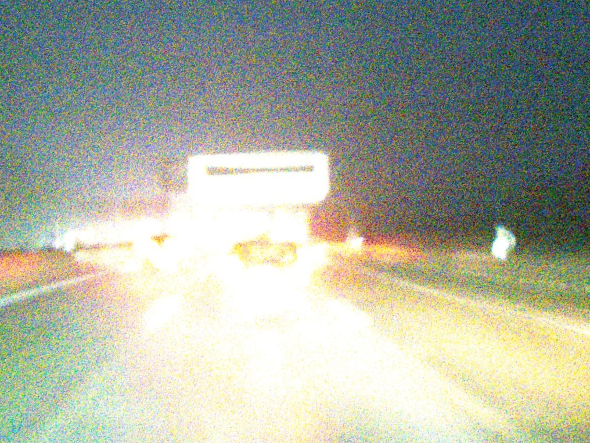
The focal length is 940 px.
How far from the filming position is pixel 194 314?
14.8 m

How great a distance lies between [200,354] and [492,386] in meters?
4.23

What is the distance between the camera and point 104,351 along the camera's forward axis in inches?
484

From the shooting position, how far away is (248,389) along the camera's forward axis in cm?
938

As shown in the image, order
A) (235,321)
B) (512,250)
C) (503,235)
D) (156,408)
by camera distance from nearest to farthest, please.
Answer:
(156,408) → (235,321) → (503,235) → (512,250)

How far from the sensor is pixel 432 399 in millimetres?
9110

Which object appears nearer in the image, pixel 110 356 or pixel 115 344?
pixel 110 356

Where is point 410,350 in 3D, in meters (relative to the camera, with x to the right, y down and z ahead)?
(1.58, 1.68, 12.88)

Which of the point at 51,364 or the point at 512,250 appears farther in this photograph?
the point at 512,250

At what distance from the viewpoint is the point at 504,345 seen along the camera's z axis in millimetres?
13925

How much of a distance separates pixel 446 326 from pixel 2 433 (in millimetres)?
10727

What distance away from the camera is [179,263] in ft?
107

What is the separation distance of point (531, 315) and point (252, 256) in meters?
7.59

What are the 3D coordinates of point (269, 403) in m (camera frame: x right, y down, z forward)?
(-0.24, 1.61, 8.69)

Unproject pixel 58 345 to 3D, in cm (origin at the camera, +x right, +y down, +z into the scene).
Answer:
(-329, 164, 1286)

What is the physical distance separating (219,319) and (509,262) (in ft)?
75.1

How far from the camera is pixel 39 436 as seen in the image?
23.2 ft

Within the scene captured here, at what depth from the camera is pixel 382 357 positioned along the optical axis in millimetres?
12156

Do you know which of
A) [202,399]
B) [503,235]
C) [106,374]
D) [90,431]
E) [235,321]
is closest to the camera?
[90,431]

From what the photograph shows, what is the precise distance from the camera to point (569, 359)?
40.6ft

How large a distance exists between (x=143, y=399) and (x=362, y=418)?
208 centimetres

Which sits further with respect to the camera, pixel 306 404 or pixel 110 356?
pixel 110 356

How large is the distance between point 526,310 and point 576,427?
1310 centimetres
